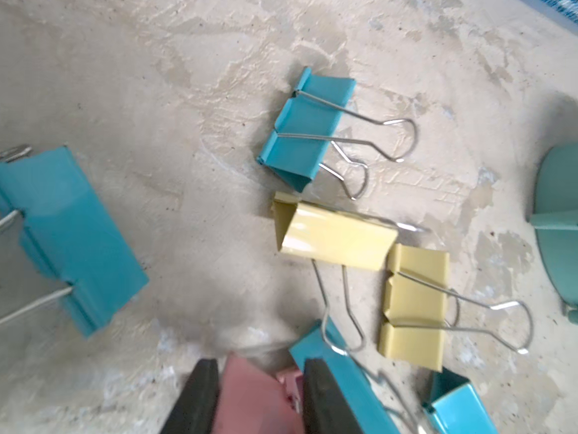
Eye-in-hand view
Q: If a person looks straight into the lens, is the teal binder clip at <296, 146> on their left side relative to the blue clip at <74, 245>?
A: yes
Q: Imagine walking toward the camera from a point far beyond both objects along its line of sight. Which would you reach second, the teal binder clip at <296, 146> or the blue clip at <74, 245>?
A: the blue clip
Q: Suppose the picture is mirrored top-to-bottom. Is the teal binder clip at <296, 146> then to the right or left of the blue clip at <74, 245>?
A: right
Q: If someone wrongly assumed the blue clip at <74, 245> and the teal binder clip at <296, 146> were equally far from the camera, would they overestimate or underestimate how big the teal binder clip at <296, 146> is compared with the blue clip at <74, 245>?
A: underestimate
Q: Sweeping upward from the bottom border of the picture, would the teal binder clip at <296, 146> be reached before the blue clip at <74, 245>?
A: no
